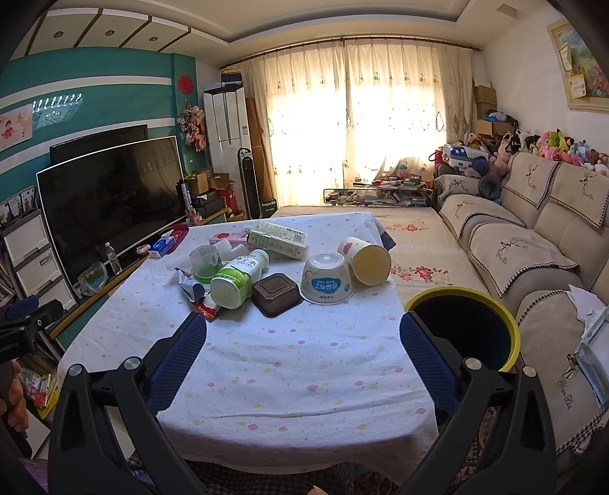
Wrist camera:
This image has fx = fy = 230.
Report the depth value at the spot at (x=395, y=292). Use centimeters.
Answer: 34.7 cm
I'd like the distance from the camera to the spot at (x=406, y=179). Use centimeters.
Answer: 247.0 cm
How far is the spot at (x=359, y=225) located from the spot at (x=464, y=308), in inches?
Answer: 12.5 in
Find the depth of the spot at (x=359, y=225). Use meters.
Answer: 0.564 m
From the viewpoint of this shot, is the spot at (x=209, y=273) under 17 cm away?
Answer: nope
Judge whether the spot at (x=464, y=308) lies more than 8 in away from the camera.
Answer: yep
